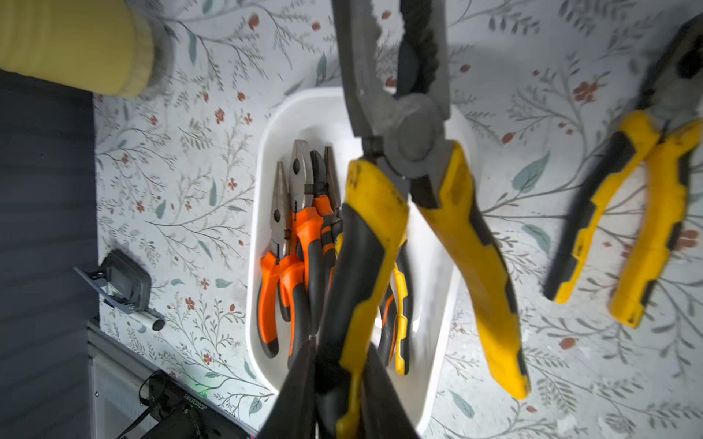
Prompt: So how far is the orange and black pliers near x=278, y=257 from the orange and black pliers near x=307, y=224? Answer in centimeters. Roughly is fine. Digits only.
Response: 4

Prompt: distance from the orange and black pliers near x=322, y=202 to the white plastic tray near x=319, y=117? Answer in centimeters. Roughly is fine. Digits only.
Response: 7

